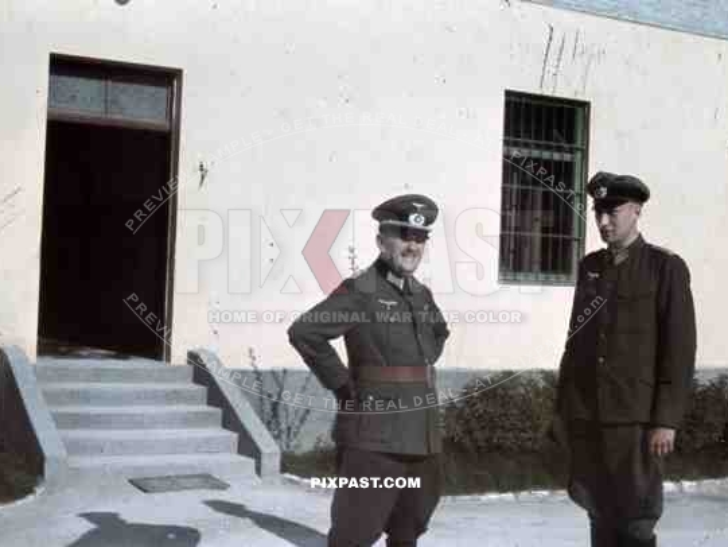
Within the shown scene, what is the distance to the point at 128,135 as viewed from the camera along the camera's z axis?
38.2 ft

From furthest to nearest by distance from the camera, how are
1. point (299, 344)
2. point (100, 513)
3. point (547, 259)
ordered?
1. point (547, 259)
2. point (100, 513)
3. point (299, 344)

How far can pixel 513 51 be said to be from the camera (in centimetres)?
1109

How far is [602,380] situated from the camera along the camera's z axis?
5343mm

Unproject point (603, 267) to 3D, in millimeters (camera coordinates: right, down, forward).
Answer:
(1203, -30, 5566)

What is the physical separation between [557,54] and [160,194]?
171 inches

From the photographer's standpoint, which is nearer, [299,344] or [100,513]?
[299,344]

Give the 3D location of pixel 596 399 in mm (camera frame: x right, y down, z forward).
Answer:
(1127, 609, 5366)

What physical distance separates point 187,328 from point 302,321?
15.4 feet

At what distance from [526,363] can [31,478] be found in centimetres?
531

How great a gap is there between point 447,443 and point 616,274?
4.38 meters

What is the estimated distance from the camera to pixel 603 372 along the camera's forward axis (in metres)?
5.35

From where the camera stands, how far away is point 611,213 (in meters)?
5.46

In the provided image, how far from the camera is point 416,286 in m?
5.24

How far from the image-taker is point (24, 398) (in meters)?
8.25

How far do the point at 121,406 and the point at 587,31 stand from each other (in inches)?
241

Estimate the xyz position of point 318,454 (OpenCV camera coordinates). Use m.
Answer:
(-0.40, 1.57, 9.61)

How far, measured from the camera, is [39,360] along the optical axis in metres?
9.37

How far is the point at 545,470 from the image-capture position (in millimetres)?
9624

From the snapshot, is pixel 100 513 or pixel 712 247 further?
pixel 712 247

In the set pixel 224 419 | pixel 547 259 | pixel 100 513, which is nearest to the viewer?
pixel 100 513

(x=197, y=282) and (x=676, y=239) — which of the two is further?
(x=676, y=239)

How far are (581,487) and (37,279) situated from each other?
5.34m
